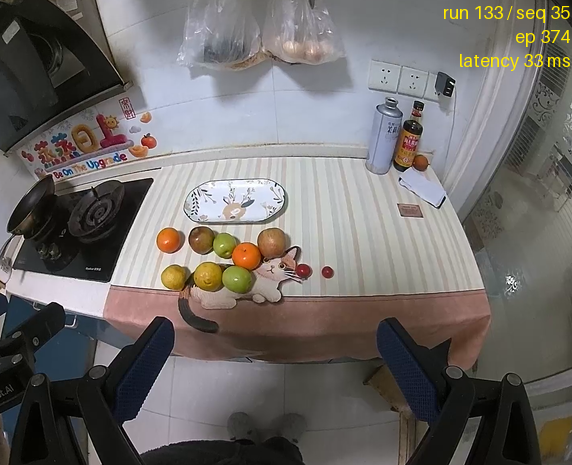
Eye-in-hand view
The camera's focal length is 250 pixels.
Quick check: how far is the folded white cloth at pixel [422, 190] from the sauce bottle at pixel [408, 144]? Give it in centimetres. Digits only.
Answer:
14.8
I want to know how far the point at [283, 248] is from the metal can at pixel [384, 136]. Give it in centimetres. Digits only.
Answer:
42.9
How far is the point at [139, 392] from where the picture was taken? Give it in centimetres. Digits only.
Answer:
6.9
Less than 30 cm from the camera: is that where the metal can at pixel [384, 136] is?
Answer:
no
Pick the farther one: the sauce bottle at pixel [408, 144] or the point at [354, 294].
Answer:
sauce bottle at pixel [408, 144]
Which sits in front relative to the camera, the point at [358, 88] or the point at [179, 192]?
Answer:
point at [358, 88]
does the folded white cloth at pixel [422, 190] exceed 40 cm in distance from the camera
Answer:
yes
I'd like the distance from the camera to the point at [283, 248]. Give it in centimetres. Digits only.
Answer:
54.5
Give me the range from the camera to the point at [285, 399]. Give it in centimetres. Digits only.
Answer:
99.2
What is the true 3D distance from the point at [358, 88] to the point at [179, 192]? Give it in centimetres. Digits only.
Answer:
61.9
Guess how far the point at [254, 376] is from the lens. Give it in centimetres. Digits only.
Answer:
106.6
